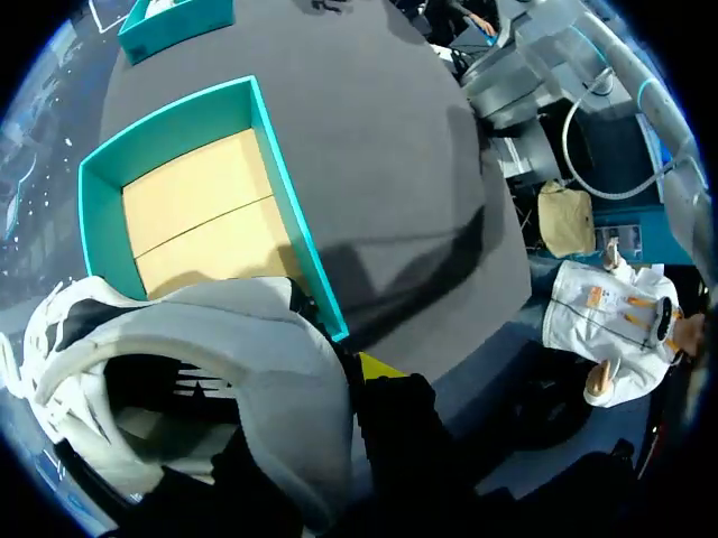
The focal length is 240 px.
Say which is nearer to the lens: the point at (534,240) or the point at (449,288). Format: JSON
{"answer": "point at (449,288)"}
Say which is nearer to the lens: the point at (502,295) or the point at (233,108). Format: JSON
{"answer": "point at (233,108)"}
Say which is nearer to the lens: the point at (436,373) or the point at (360,165). Format: JSON
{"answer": "point at (360,165)"}
How far into the scene is the point at (268,271), counting from the camera? Answer in centimeters. Format: JSON
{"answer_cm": 37.0}
Calculate the distance from the point at (436,373) to the point at (268,271). Answer in centimeters. Format: JSON
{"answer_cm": 42.7}
